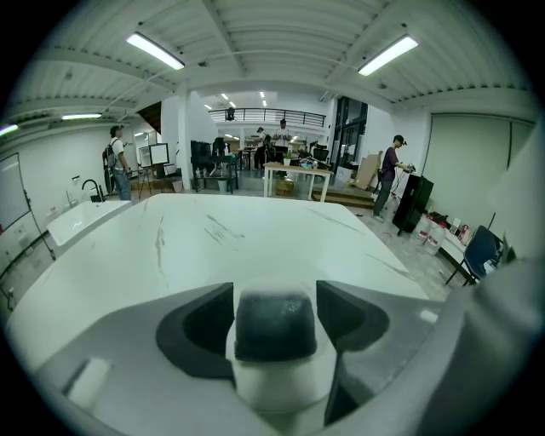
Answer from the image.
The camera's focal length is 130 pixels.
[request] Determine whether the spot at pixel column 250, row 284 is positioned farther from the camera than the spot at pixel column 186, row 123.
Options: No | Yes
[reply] No
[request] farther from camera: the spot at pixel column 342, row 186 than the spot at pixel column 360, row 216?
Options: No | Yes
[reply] Yes
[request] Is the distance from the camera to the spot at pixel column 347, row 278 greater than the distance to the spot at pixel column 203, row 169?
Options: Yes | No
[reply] No
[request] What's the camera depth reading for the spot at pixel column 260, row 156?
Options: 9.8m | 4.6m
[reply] 4.6m
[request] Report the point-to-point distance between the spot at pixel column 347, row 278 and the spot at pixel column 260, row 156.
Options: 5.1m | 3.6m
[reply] 5.1m
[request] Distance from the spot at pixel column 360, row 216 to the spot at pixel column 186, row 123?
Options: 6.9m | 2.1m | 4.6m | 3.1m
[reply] 4.6m
